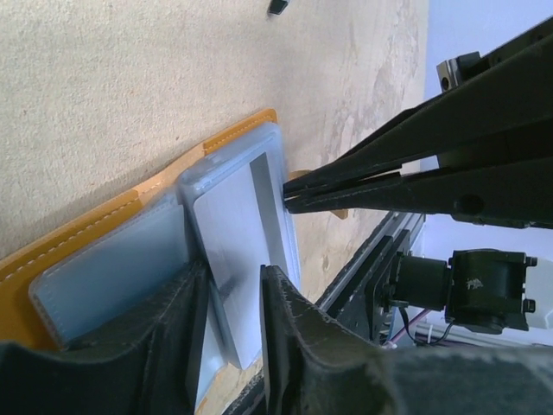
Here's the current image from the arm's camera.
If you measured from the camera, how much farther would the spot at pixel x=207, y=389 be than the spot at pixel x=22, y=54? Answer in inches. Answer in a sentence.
Compared with the spot at pixel x=22, y=54, the spot at pixel x=207, y=389 is farther from the lens by 2.9 inches.
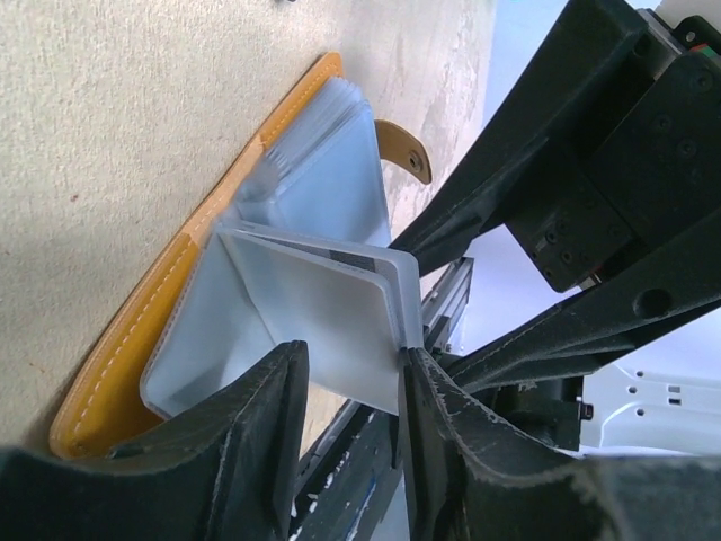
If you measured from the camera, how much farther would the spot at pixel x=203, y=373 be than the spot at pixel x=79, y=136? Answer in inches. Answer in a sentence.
Compared with the spot at pixel x=79, y=136, the spot at pixel x=203, y=373 is farther from the lens by 1.4 inches.
